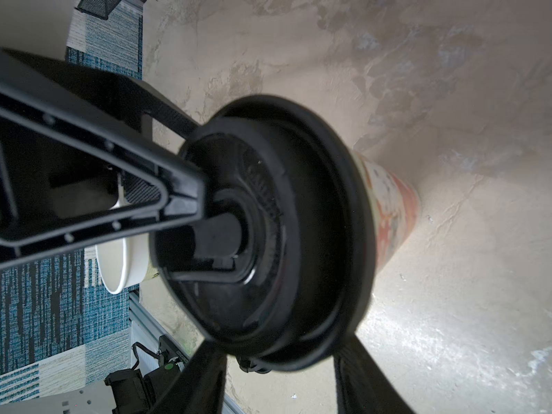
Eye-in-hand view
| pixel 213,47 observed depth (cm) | 38.1 |
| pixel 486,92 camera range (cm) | 16.5 |
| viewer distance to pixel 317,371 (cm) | 27.0 |
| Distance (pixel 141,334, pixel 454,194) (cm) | 74.3 |
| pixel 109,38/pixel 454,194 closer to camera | pixel 454,194 |
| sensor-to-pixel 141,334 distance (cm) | 62.8 |
